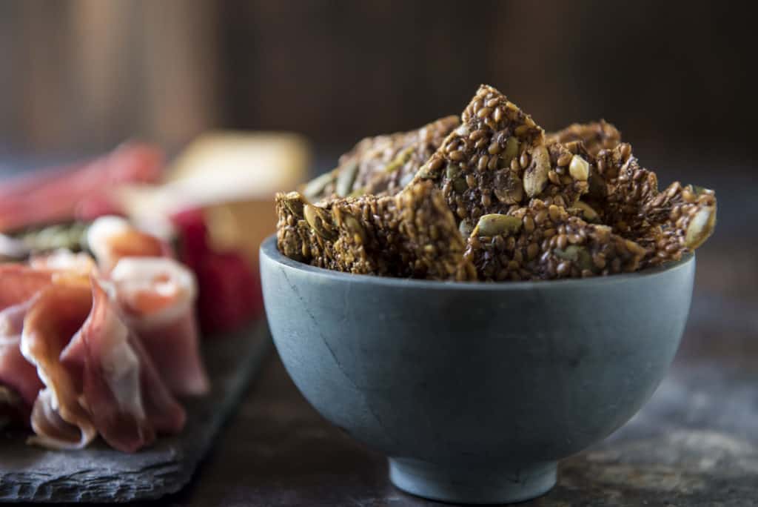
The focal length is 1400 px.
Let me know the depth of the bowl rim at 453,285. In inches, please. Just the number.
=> 12.9
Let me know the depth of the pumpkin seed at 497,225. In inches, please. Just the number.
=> 13.5
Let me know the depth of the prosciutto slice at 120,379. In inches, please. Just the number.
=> 16.0
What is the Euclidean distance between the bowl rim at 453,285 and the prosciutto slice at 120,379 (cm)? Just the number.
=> 12.5
